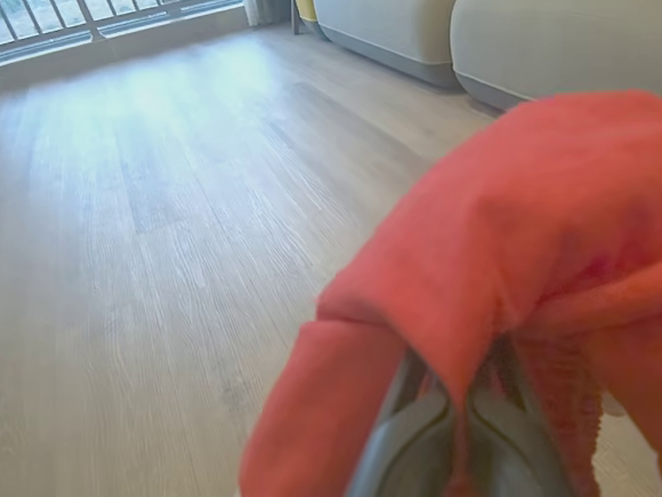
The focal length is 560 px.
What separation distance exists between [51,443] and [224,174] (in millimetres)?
943

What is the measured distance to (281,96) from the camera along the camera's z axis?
228.8 cm

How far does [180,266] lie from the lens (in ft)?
4.458

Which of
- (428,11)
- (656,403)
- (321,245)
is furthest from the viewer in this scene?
(428,11)

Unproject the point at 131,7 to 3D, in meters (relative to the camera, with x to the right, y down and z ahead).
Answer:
(-1.158, -1.440, 3.740)

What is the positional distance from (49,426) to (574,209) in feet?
3.580

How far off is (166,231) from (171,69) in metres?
1.850

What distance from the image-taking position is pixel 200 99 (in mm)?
2489

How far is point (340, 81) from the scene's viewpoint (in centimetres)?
231.2

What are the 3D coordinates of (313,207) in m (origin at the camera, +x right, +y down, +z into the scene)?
(-0.041, -0.101, 1.448)

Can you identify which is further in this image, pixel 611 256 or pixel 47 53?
pixel 47 53

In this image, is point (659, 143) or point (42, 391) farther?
point (42, 391)

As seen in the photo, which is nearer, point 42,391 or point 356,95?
point 42,391

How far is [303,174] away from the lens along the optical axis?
163.3cm

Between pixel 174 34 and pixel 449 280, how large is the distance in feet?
12.609

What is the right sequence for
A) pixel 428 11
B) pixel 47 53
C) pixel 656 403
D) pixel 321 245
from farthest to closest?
pixel 47 53, pixel 428 11, pixel 321 245, pixel 656 403

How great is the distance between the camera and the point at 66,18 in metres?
3.631

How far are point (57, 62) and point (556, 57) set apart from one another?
120.32 inches

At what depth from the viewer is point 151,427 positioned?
95.2 cm

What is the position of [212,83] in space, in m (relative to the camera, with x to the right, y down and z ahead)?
(-0.502, -0.722, 2.679)

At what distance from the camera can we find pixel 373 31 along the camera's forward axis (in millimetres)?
2194

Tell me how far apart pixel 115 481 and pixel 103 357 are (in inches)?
12.59

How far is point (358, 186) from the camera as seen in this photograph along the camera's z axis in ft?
4.834
